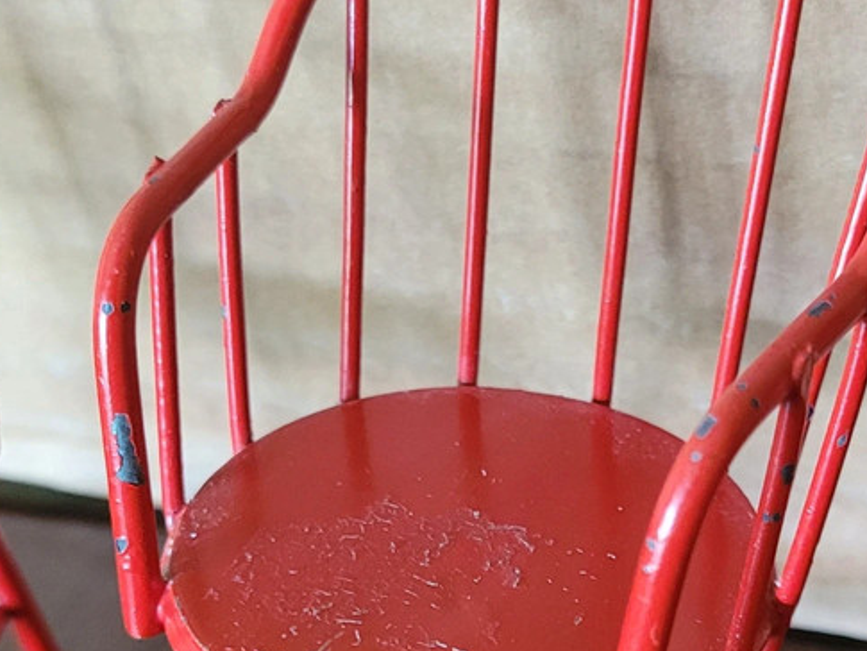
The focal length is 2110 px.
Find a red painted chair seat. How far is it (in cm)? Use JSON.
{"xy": [437, 576], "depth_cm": 33.7}
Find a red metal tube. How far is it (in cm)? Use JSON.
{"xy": [631, 108], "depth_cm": 36.1}
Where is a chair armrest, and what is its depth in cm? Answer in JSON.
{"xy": [690, 512], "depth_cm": 27.5}
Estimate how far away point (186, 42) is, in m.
0.426
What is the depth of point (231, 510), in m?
0.353
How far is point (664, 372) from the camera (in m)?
0.438
